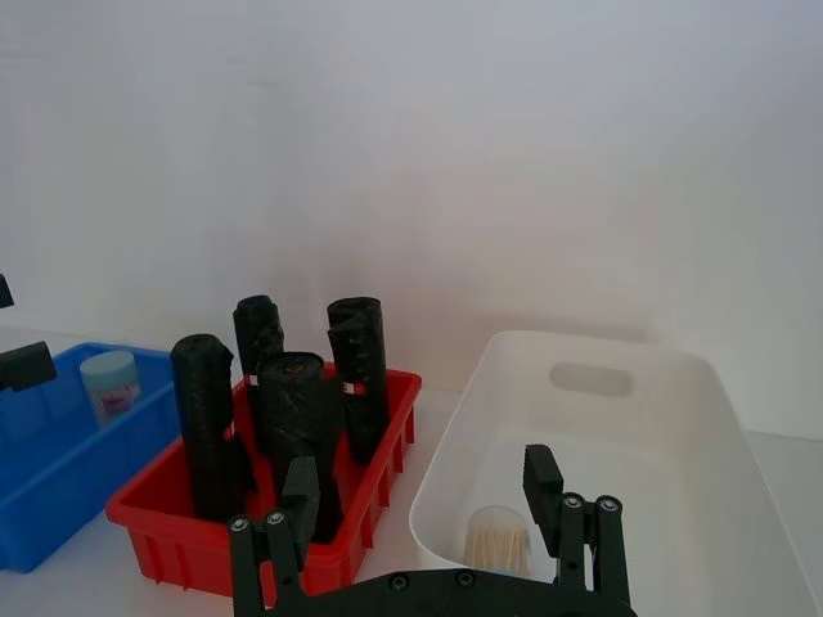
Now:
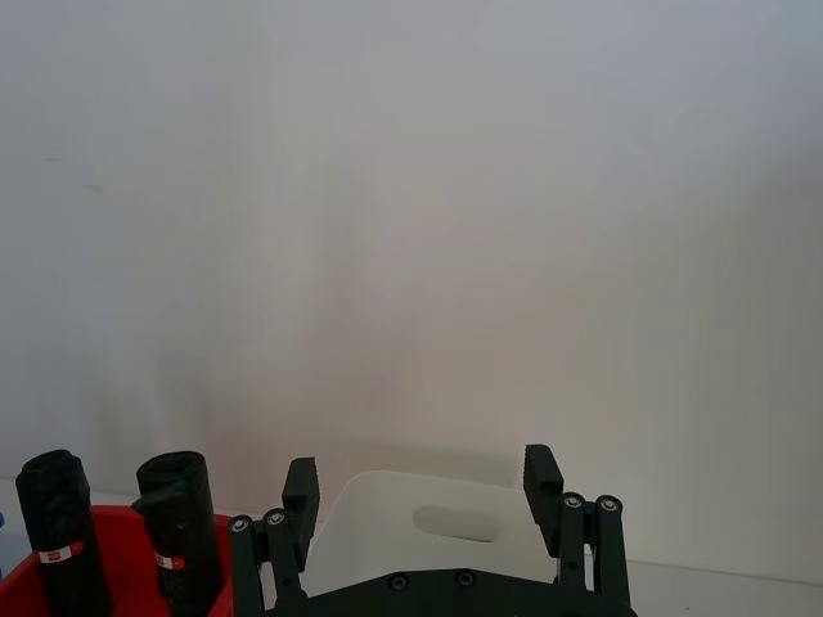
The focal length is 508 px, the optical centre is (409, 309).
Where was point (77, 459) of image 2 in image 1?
[275, 305]
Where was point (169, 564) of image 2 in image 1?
[351, 390]
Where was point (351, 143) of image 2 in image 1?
[504, 25]
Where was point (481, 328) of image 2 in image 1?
[619, 202]
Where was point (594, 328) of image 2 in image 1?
[735, 198]
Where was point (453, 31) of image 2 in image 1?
out of view
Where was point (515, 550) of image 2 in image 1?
[646, 405]
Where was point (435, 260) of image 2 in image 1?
[578, 136]
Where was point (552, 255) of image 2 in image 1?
[696, 125]
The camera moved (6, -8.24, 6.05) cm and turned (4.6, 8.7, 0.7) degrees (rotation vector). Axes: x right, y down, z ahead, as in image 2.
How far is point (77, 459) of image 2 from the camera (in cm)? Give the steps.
In image 1: (275, 305)
Lens distortion: small
With the camera's turn undone = (275, 305) rotated by (-4.6, -8.7, -0.7) degrees = (188, 349)
Shift in x = 188 - 77 = 111 px
Pixels from centre = 188 - 409 = -221 px
Depth = (focal length * move right - pixels from centre * move ahead) / shift = (508 * 6 - (-221) * 6.05) / 111 = (3048 - (-1337.05)) / 111 = 4385.05 / 111 = 39.5 cm
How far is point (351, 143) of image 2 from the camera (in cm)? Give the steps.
In image 1: (504, 25)
Lens distortion: small
With the camera's turn undone = (504, 25) rotated by (-4.6, -8.7, -0.7) degrees = (421, 80)
Shift in x = 421 - 351 = 70 px
Pixels from centre = 421 - 409 = 12 px
Depth = (focal length * move right - pixels from centre * move ahead) / shift = (508 * 6 - 12 * 6.05) / 70 = (3048 - 72.6) / 70 = 2975.4 / 70 = 42.5 cm
